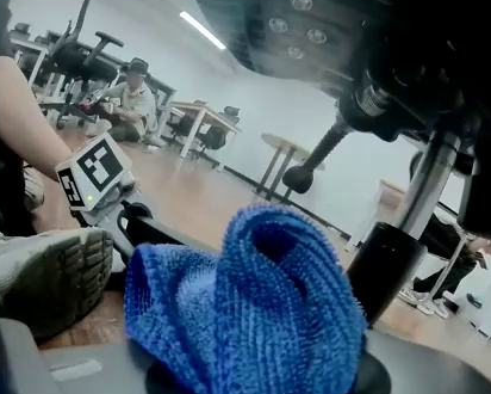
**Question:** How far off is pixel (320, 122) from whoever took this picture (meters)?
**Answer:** 2.758 meters

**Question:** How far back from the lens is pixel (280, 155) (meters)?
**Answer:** 2.752 meters

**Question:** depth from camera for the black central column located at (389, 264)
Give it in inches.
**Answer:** 4.0 inches

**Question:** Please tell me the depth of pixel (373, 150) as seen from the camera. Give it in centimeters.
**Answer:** 229.4 centimeters

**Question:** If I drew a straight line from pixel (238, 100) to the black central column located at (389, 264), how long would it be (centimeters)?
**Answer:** 407.0 centimeters

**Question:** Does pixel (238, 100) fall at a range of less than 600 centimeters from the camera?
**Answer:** Yes

